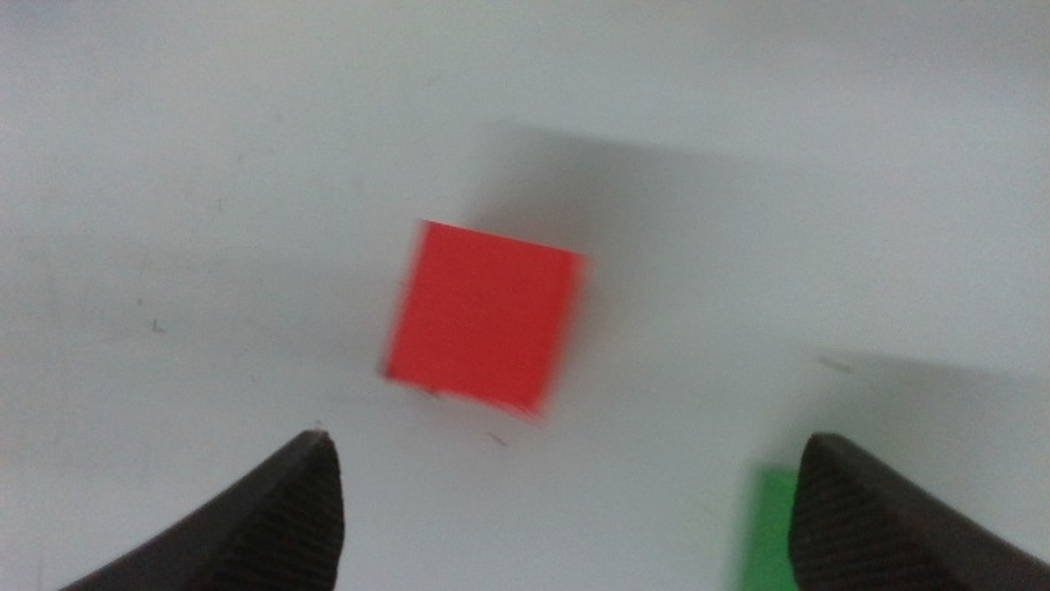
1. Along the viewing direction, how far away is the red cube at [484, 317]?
0.180 m.
